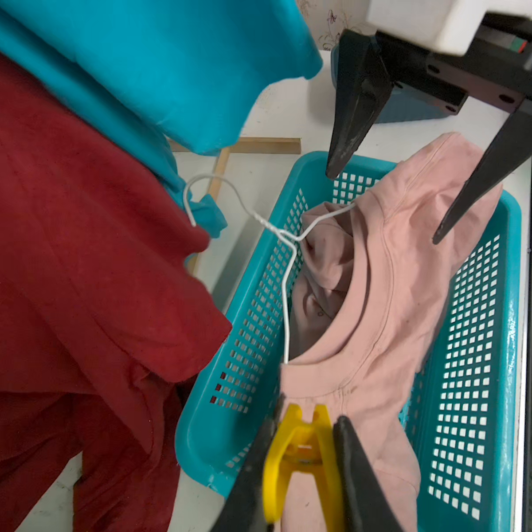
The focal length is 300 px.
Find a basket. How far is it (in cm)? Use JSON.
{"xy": [467, 377], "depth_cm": 29.7}
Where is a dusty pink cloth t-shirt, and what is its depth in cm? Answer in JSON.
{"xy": [378, 274], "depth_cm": 27.6}
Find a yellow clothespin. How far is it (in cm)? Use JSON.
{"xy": [301, 451], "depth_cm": 7.8}
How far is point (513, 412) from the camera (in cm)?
24.0
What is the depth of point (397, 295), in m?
0.281
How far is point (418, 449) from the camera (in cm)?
32.3
